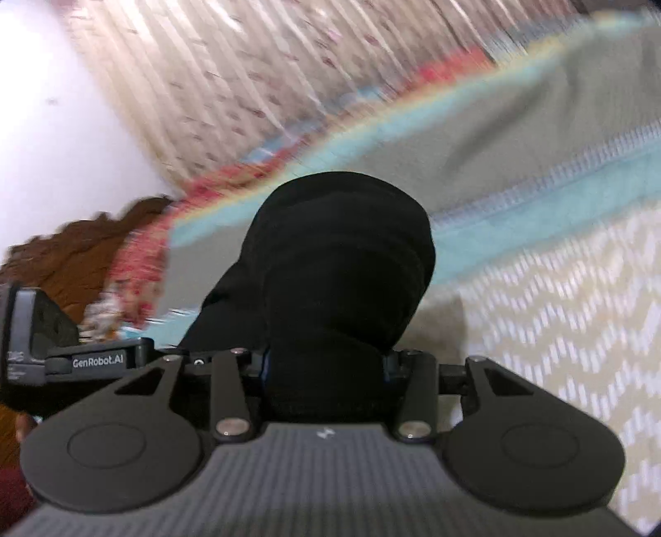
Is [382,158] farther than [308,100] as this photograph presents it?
No

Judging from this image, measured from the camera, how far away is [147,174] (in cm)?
130.6

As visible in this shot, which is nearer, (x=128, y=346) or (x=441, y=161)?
(x=128, y=346)

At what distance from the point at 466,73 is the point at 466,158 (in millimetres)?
247

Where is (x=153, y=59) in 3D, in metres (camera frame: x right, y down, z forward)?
(-0.771, -0.942, 0.981)

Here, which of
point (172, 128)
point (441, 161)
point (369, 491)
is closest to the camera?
point (369, 491)

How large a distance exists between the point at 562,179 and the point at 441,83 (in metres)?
0.336

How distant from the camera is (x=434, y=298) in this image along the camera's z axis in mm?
284

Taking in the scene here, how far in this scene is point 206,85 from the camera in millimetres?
1046

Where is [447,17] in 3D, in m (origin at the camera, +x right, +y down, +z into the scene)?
(0.394, -0.810, 0.687)

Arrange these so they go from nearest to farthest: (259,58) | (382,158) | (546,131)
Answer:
(546,131) < (382,158) < (259,58)

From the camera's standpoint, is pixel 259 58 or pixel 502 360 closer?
pixel 502 360

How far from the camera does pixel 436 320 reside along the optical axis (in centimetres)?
26.0

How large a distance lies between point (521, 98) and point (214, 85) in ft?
3.796

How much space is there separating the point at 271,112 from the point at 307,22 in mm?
388

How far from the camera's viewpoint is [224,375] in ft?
0.263

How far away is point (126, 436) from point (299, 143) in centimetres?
97.0

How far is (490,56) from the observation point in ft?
1.394

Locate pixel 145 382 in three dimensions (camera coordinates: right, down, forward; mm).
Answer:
(-52, 33, 75)

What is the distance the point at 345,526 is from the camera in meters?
0.033

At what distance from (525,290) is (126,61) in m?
1.694

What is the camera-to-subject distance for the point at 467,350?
0.701 ft

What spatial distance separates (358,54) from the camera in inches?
33.96
